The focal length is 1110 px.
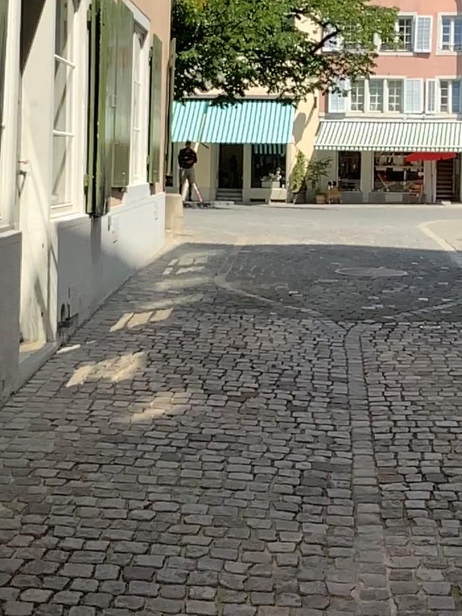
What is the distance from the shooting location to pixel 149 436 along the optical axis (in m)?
4.92

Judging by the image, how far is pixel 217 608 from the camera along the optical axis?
3.31 m

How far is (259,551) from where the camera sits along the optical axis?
3.72m

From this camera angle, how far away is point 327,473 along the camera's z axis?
448cm
